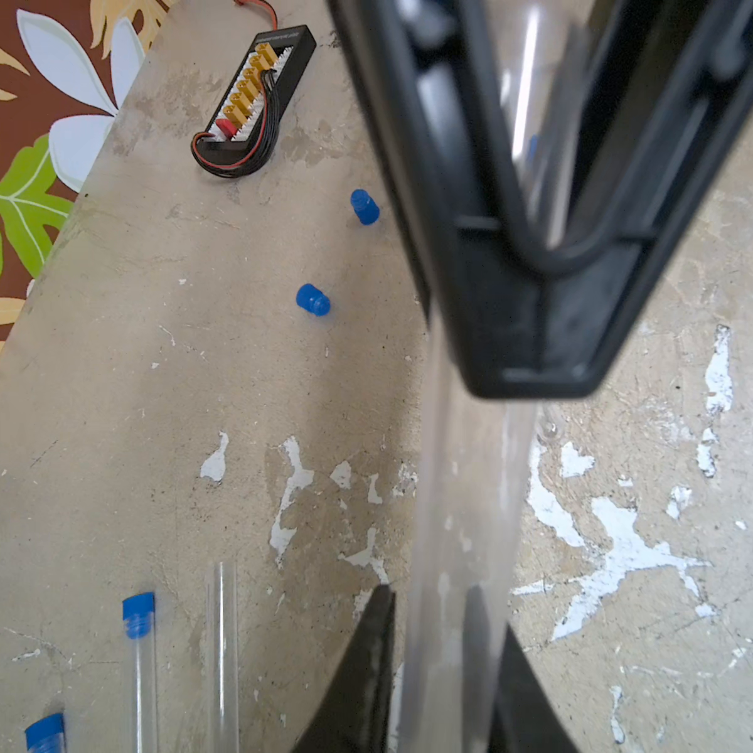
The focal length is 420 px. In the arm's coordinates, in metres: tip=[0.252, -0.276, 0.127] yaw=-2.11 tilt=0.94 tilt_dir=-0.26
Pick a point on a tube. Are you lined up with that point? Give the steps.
Tube: at (140, 605)
Where the gripper would land if lowered straight down: (521, 591)
Gap right in the image ≈ -0.223 m
Gap up in the image ≈ -0.010 m
Image right, in the arm's axes = (cos(yaw), sin(yaw)) = (cos(-2.11), sin(-2.11)) = (-0.513, -0.858)
Image up, in the arm's axes = (-sin(yaw), cos(yaw)) = (0.858, -0.513)
Move = gap right · image right + gap up · image up = -0.223 · (-0.513, -0.858) + (-0.010) · (0.858, -0.513) = (0.106, 0.196) m
New position = tip + move = (0.252, -0.276) + (0.106, 0.196) = (0.358, -0.080) m
Length of the move = √(0.106² + 0.196²) = 0.223 m
Lined up (within 0.02 m)? 0.223 ≥ 0.02, so no
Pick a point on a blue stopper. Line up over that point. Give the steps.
Blue stopper: at (366, 210)
Where the gripper would land if lowered straight down: (521, 591)
Gap right in the image ≈ -0.084 m
Gap up in the image ≈ 0.225 m
Image right, in the arm's axes = (cos(yaw), sin(yaw)) = (cos(-2.11), sin(-2.11)) = (-0.513, -0.858)
Image up, in the arm's axes = (-sin(yaw), cos(yaw)) = (0.858, -0.513)
Move = gap right · image right + gap up · image up = -0.084 · (-0.513, -0.858) + 0.225 · (0.858, -0.513) = (0.236, -0.043) m
New position = tip + move = (0.252, -0.276) + (0.236, -0.043) = (0.488, -0.319) m
Length of the move = √(0.236² + (-0.043)²) = 0.240 m
Lined up before the move (within 0.02 m)? 0.240 ≥ 0.02, so no
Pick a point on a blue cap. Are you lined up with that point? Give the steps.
Blue cap: at (49, 725)
Where the gripper would land if lowered straight down: (521, 591)
Gap right in the image ≈ -0.277 m
Gap up in the image ≈ -0.069 m
Image right, in the arm's axes = (cos(yaw), sin(yaw)) = (cos(-2.11), sin(-2.11)) = (-0.513, -0.858)
Image up, in the arm's axes = (-sin(yaw), cos(yaw)) = (0.858, -0.513)
Move = gap right · image right + gap up · image up = -0.277 · (-0.513, -0.858) + (-0.069) · (0.858, -0.513) = (0.083, 0.273) m
New position = tip + move = (0.252, -0.276) + (0.083, 0.273) = (0.335, -0.003) m
Length of the move = √(0.083² + 0.273²) = 0.285 m
Lined up (within 0.02 m)? 0.285 ≥ 0.02, so no
